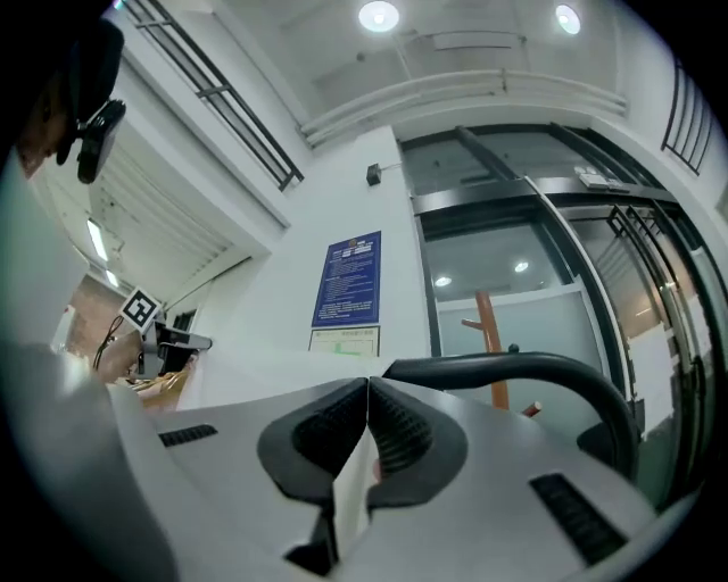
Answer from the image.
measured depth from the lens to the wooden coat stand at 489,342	32.0 cm
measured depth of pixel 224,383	78.3 cm
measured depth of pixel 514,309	71.8 cm
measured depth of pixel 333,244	88.9 cm
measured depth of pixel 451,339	79.5 cm
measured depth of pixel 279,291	92.0 cm
